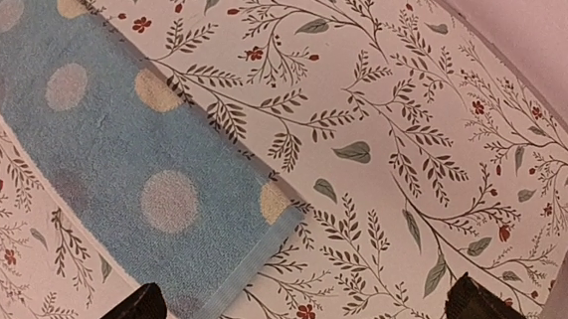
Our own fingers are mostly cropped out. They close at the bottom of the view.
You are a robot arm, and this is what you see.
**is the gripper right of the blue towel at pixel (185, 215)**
Yep

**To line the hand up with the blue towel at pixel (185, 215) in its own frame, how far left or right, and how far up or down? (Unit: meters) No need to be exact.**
0.09 to the left, 0.07 down

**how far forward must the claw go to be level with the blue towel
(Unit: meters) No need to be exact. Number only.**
0.13

